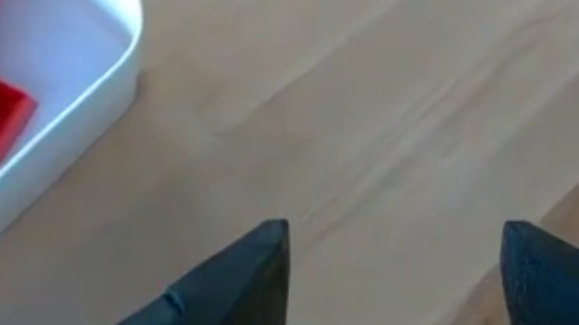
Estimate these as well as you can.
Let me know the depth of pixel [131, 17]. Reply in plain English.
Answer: 206 millimetres from the camera.
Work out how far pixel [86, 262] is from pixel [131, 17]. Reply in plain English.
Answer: approx 118 millimetres
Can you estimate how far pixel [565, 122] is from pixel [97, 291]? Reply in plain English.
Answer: It comes to 249 millimetres.
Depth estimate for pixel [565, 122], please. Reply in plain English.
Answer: 304 millimetres.
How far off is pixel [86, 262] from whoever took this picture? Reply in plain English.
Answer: Maybe 269 millimetres.
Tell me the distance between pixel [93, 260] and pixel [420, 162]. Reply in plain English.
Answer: My estimate is 159 millimetres.
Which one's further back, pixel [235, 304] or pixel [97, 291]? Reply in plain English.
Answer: Pixel [97, 291], by depth.
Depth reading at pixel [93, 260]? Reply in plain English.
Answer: Maybe 270 millimetres.
